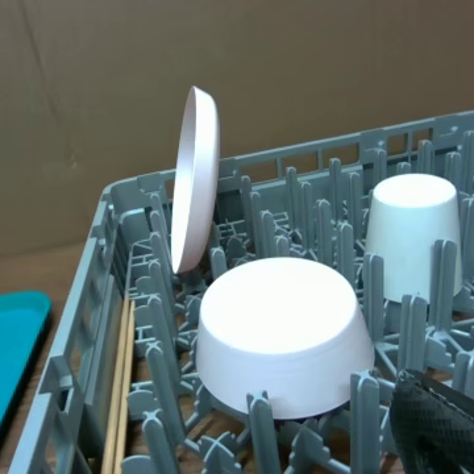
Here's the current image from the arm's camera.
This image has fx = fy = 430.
open gripper how much for the white bowl at (285, 346)? Tell me briefly.
Around 105 millimeters across.
When you look at this picture and think about how far things are from the camera, which would you say is nearer, the small white cup at (414, 215) or the white bowl at (285, 346)? Tell me briefly.
The white bowl.
